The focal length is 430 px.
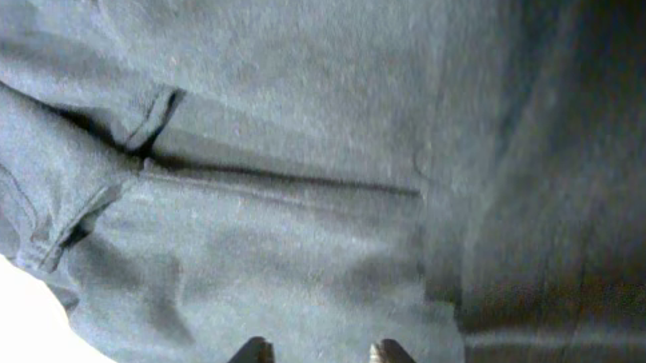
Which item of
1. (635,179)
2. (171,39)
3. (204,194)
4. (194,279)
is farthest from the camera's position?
(194,279)

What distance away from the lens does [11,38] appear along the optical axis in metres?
0.190

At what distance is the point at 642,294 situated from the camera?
0.082 m

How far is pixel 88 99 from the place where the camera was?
0.516ft

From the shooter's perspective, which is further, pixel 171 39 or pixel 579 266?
pixel 171 39

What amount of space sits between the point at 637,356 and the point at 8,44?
0.805 ft

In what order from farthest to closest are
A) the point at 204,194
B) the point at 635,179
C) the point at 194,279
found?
the point at 194,279, the point at 204,194, the point at 635,179

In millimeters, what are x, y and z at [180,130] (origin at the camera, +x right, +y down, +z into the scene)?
(-48, -17, 147)

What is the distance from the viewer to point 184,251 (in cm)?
16.3

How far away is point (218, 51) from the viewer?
4.07 inches

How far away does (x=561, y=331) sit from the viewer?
0.302ft

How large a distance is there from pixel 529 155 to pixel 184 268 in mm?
132

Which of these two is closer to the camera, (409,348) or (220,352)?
(409,348)

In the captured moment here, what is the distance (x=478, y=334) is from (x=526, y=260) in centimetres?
2.4

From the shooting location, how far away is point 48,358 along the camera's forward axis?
38.7cm

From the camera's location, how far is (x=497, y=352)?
10.3 centimetres

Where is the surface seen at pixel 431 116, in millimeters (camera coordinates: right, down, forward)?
(22, -13, 89)

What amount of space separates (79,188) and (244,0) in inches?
4.04

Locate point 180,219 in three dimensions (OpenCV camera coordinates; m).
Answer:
(-0.050, 0.014, 0.152)

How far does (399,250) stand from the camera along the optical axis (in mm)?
107

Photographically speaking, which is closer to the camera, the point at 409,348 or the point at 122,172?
the point at 409,348

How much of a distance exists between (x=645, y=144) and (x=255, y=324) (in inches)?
5.04

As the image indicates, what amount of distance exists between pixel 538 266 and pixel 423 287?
2.8 centimetres
